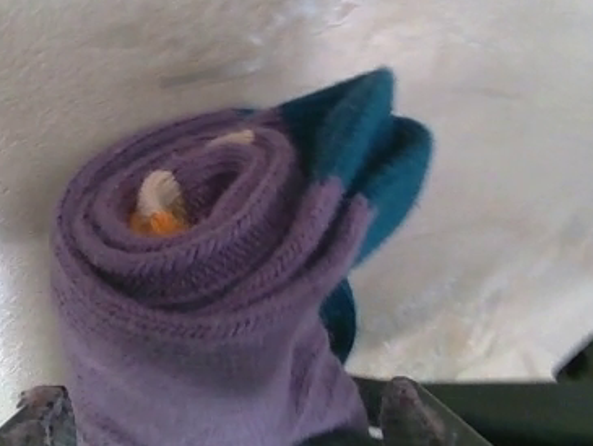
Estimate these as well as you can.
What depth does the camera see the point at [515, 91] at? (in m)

0.21

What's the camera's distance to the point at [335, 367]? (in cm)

13

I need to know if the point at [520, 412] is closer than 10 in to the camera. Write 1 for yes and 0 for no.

1

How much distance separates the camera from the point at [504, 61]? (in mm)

202

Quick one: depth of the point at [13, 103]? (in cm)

11

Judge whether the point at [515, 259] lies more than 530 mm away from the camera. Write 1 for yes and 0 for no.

0

